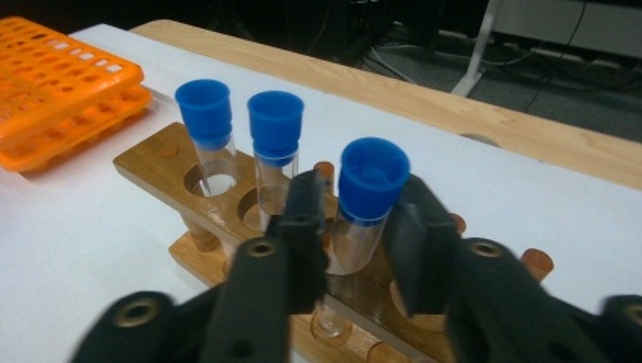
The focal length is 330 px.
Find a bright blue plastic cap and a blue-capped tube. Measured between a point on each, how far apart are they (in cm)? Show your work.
Bright blue plastic cap: at (202, 96), depth ≈ 10.4 cm
Blue-capped tube: at (274, 106), depth ≈ 9.7 cm
Offset in the image plane ≈ 2.4 cm
Depth offset = 10.4 - 9.7 = 0.7 cm
Total distance = √(offset in the image plane² + depth offset²) = √(2.4² + 0.7²) = 2.5 cm
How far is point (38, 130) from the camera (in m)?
0.240
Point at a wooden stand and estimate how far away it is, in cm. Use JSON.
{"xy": [156, 164], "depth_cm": 13.8}
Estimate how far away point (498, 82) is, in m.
1.551
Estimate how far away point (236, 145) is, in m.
0.281
